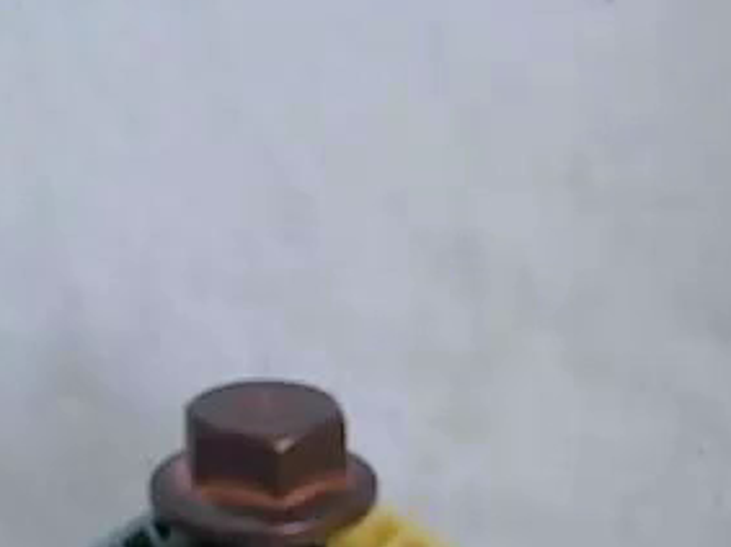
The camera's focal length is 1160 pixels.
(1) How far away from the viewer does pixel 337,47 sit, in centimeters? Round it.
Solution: That's 20 cm.
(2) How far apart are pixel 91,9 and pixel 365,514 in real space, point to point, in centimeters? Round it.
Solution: They're about 12 cm apart.
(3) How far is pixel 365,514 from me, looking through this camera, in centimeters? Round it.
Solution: Estimated at 12 cm.
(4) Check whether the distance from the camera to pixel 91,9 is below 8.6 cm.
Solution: no
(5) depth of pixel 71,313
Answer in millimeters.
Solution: It's 180 mm away.
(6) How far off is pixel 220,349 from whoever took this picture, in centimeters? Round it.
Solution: Its depth is about 18 cm.
